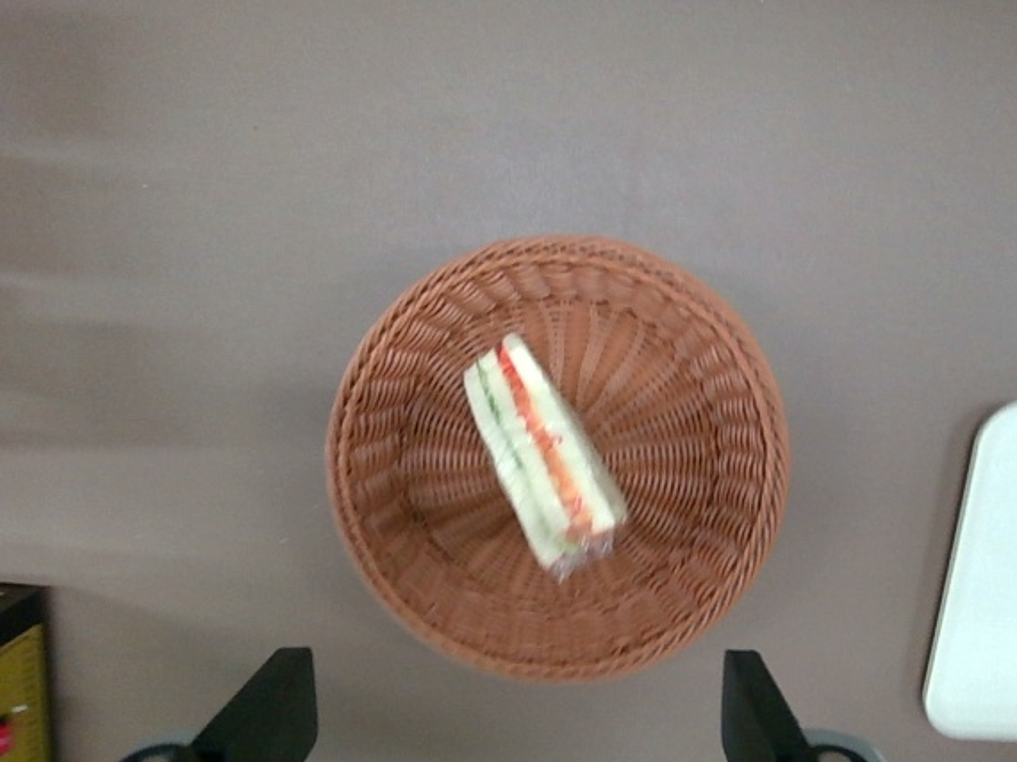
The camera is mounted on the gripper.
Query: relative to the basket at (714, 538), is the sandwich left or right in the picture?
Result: left
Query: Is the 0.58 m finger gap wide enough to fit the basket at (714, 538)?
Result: Yes.
